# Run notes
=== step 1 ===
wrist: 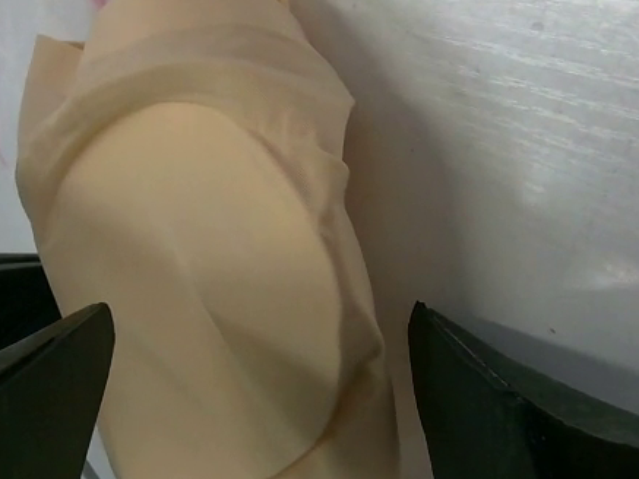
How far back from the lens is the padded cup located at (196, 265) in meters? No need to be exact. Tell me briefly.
Approximately 0.14 meters.

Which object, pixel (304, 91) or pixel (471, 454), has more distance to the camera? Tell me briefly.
Probably pixel (304, 91).

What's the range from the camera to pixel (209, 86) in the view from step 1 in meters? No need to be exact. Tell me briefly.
Maybe 0.13 meters.

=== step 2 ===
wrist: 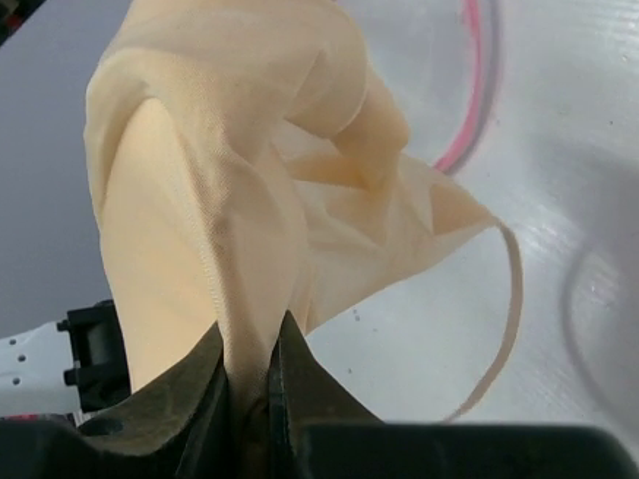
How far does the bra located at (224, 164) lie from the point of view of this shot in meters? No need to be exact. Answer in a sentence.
It's roughly 0.12 meters from the lens.

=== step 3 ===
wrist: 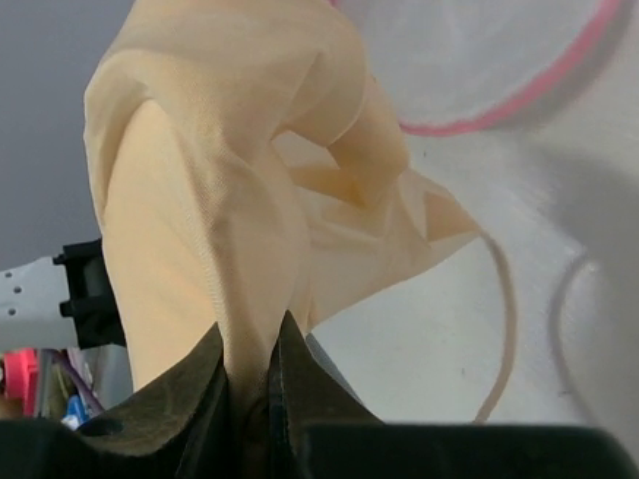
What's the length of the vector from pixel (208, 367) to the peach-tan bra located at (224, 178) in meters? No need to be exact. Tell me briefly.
~0.04 meters

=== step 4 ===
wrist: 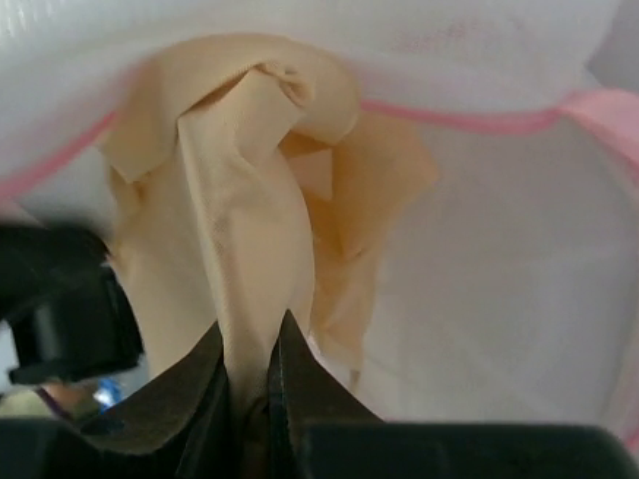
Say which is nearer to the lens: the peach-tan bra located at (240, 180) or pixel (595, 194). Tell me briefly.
Should be the peach-tan bra located at (240, 180).

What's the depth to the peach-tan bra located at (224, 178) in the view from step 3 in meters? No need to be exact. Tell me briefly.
Close to 0.12 meters.

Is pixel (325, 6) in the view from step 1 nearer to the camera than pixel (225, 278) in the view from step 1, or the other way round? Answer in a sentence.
Pixel (225, 278) in the view from step 1 is closer to the camera.

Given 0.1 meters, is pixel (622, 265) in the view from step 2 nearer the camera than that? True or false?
False.

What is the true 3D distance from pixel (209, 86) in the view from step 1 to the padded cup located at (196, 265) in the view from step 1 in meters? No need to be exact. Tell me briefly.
Best guess: 0.04 meters.

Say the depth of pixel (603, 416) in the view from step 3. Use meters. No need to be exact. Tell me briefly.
About 0.25 meters from the camera.

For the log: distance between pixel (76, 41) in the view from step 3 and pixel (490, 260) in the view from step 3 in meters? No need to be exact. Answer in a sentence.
My estimate is 0.54 meters.

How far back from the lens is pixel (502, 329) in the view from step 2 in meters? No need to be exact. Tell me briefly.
Around 0.30 meters.

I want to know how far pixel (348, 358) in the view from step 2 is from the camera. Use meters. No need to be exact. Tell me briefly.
About 0.41 meters from the camera.

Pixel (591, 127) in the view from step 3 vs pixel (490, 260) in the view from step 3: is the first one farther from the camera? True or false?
False.

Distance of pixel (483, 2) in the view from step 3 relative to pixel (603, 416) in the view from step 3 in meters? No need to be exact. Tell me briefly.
Looks like 0.21 meters.

